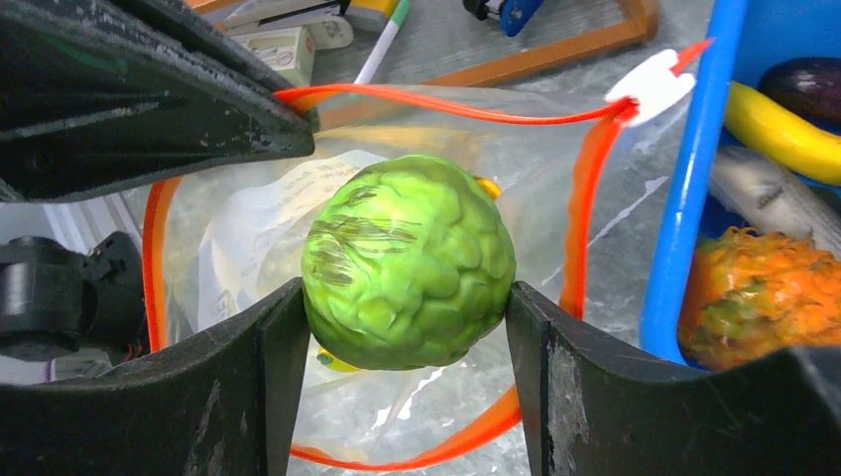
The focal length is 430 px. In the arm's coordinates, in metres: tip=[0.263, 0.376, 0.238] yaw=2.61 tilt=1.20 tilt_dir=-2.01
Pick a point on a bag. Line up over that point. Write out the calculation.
Bag: at (384, 420)
Going straight down, the gripper lands at: (411, 289)
Error right in the picture ≈ -0.085 m
Error up in the picture ≈ -0.063 m
Picture right, in the arm's axes = (cos(yaw), sin(yaw)) = (cos(2.61), sin(2.61)) = (-0.862, 0.507)
Picture up, in the arm's axes = (-sin(yaw), cos(yaw)) = (-0.507, -0.862)
Move = error right × picture right + error up × picture up = -0.085 × (-0.862, 0.507) + (-0.063) × (-0.507, -0.862) = (0.105, 0.011) m
New position = tip + move = (0.263, 0.376) + (0.105, 0.011) = (0.368, 0.387) m
Length of the move = √(0.105² + 0.011²) = 0.106 m
Lined up before moving (within 0.02 m)? 0.106 ≥ 0.02, so no
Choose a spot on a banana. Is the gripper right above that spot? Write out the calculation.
Banana: at (761, 123)
Going straight down, the gripper lands at: (411, 289)
Error right in the picture ≈ 0.225 m
Error up in the picture ≈ 0.156 m
Picture right, in the arm's axes = (cos(yaw), sin(yaw)) = (cos(2.61), sin(2.61)) = (-0.862, 0.507)
Picture up, in the arm's axes = (-sin(yaw), cos(yaw)) = (-0.507, -0.862)
Move = error right × picture right + error up × picture up = 0.225 × (-0.862, 0.507) + 0.156 × (-0.507, -0.862) = (-0.273, -0.020) m
New position = tip + move = (0.263, 0.376) + (-0.273, -0.020) = (-0.010, 0.356) m
Length of the move = √((-0.273)² + (-0.020)²) = 0.274 m
Lined up (within 0.02 m)? 0.274 ≥ 0.02, so no
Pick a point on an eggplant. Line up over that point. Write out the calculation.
Eggplant: at (801, 83)
Going straight down, the gripper lands at: (411, 289)
Error right in the picture ≈ 0.250 m
Error up in the picture ≈ 0.180 m
Picture right, in the arm's axes = (cos(yaw), sin(yaw)) = (cos(2.61), sin(2.61)) = (-0.862, 0.507)
Picture up, in the arm's axes = (-sin(yaw), cos(yaw)) = (-0.507, -0.862)
Move = error right × picture right + error up × picture up = 0.250 × (-0.862, 0.507) + 0.180 × (-0.507, -0.862) = (-0.307, -0.028) m
New position = tip + move = (0.263, 0.376) + (-0.307, -0.028) = (-0.044, 0.348) m
Length of the move = √((-0.307)² + (-0.028)²) = 0.308 m
Lined up before moving (within 0.02 m)? 0.308 ≥ 0.02, so no
